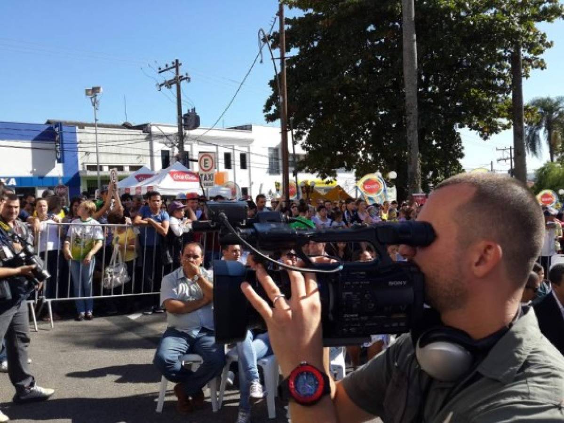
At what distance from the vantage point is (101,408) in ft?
14.8

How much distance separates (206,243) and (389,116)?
14.9 meters

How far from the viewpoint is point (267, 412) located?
453 cm

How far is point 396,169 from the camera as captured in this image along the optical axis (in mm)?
22078

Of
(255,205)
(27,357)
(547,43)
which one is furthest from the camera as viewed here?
(547,43)

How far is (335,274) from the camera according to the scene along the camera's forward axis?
50.5 inches

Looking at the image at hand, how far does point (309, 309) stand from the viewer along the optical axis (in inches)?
49.7

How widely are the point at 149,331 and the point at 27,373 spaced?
2.46 meters

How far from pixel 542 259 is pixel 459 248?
34.2 feet

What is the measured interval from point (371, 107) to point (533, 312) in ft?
68.3

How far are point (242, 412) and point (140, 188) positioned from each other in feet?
42.9

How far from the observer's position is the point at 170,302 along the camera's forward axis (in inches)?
186

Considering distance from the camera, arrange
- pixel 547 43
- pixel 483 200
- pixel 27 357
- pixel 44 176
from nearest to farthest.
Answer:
pixel 483 200 < pixel 27 357 < pixel 547 43 < pixel 44 176

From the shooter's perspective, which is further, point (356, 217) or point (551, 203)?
point (551, 203)

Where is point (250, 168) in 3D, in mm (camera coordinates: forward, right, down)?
(45938, -2668, -3659)

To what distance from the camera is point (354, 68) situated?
21.7m

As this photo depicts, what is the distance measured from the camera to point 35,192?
33.8m

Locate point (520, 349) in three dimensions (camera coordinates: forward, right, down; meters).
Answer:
(1.22, 0.55, 0.32)

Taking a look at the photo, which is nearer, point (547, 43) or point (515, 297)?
point (515, 297)

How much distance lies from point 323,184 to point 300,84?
17982mm

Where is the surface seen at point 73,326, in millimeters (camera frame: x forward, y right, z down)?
(7090, -2770, 1532)

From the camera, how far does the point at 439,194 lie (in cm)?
137

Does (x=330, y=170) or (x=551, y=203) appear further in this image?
(x=330, y=170)
